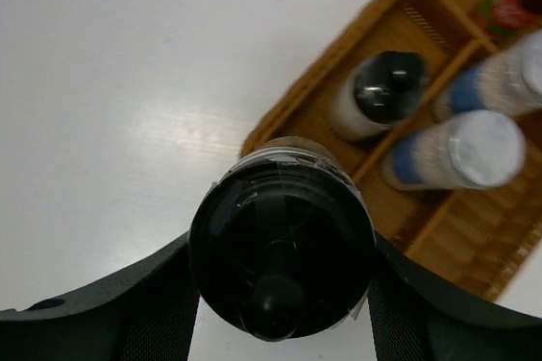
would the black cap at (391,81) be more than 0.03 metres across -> Yes
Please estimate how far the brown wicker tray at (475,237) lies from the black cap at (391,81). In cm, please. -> 23.9
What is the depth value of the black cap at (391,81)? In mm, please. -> 284
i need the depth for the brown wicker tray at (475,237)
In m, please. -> 0.429
